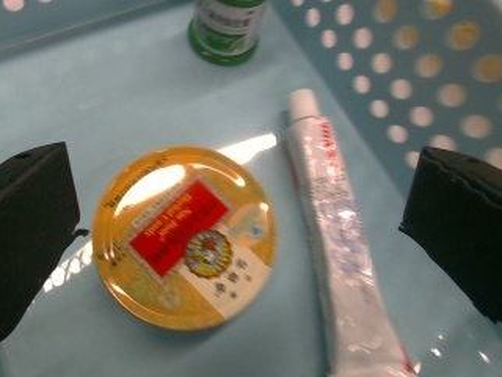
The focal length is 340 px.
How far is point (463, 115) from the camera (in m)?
0.130
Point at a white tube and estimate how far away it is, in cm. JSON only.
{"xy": [336, 252], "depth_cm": 14.1}
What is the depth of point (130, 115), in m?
0.168
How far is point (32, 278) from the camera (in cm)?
6.9
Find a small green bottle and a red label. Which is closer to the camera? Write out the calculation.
Small green bottle: at (228, 27), depth ≈ 16.1 cm
Red label: at (185, 236), depth ≈ 12.8 cm
Depths: 12.8 < 16.1
Answer: red label
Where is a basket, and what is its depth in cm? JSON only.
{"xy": [82, 87], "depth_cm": 17.0}
